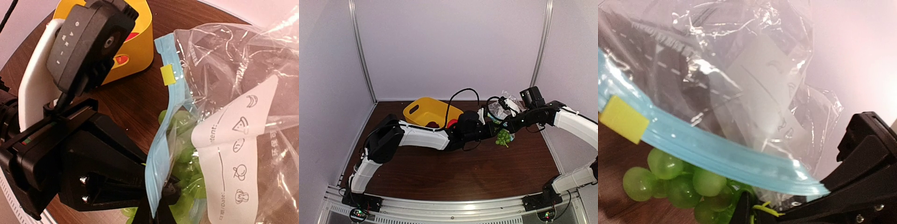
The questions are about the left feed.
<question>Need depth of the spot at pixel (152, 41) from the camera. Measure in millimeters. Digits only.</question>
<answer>268</answer>
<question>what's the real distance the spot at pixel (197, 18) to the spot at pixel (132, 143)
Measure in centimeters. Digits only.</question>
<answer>40.1</answer>
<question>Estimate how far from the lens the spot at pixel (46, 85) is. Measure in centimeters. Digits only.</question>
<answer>8.2</answer>
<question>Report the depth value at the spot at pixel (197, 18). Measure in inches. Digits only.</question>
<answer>14.5</answer>
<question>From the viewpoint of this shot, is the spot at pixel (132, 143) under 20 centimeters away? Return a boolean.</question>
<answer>true</answer>
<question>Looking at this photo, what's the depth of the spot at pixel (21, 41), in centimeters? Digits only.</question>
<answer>49.8</answer>
